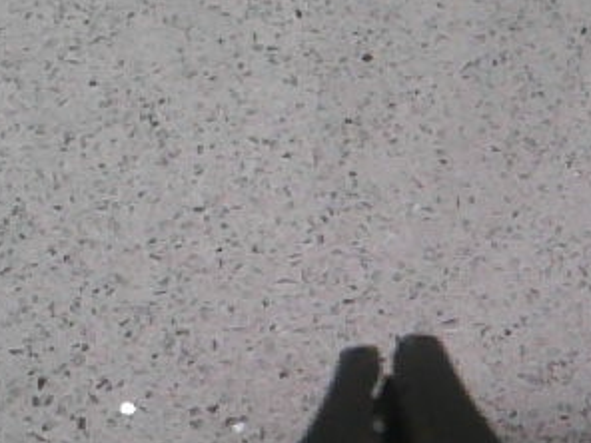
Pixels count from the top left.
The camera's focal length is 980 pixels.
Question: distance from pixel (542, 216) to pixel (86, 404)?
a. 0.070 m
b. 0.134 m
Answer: b

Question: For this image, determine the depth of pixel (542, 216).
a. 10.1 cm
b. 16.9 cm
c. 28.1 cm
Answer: c

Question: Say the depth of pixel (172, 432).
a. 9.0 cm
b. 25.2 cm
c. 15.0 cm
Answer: b

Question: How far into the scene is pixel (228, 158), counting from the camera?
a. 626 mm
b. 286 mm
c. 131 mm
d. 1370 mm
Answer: b

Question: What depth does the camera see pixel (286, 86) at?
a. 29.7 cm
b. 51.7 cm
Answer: a

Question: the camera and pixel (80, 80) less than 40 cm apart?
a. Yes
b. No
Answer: a

